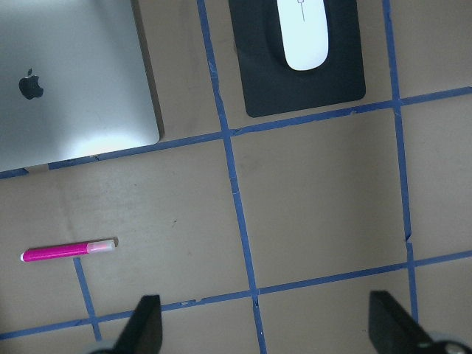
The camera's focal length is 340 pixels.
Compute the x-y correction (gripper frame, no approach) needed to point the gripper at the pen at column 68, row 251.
left: 10.1 inches; down: 3.3 inches
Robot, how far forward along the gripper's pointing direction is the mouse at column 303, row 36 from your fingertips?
12.2 inches
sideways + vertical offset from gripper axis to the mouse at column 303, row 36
right: 2.9 inches; up: 8.2 inches
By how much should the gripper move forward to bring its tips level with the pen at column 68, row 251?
12.7 inches
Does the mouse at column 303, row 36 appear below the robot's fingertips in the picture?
no
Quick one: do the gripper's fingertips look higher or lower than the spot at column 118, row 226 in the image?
lower
